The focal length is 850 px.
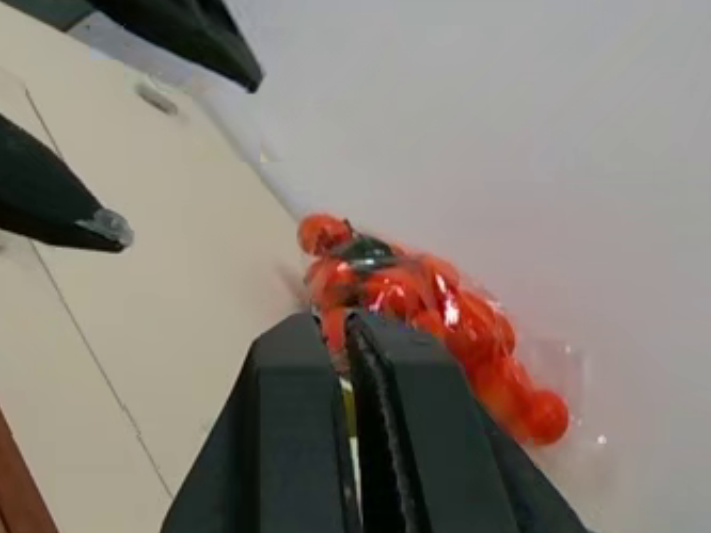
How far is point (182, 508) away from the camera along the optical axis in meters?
0.07

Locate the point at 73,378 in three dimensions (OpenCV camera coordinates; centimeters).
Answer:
(-12.3, 4.9, 35.7)

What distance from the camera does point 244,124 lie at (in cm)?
88.8

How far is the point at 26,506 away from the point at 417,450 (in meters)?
0.22

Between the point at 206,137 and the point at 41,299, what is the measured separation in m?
0.48

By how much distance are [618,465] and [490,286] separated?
0.549ft

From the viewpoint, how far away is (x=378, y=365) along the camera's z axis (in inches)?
3.26

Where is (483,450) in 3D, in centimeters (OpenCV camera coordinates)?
(1.0, 1.5, 7.2)

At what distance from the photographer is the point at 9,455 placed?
268mm

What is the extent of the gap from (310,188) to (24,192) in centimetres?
61.8

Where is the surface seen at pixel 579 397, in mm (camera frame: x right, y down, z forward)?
(164, 97, 648)

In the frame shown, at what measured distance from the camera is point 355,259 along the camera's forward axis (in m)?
0.59

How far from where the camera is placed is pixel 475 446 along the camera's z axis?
0.237 ft

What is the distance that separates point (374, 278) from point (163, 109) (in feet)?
1.17

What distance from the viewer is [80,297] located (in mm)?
416

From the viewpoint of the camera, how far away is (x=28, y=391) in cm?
32.7

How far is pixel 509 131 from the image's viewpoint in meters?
0.72
